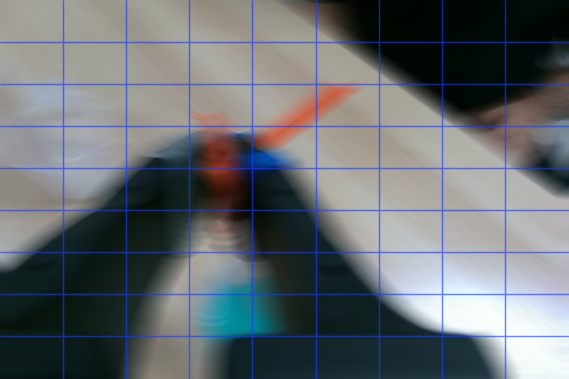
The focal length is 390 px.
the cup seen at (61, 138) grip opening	0.114 m
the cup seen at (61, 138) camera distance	0.469 m
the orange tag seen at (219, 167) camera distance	0.110 m
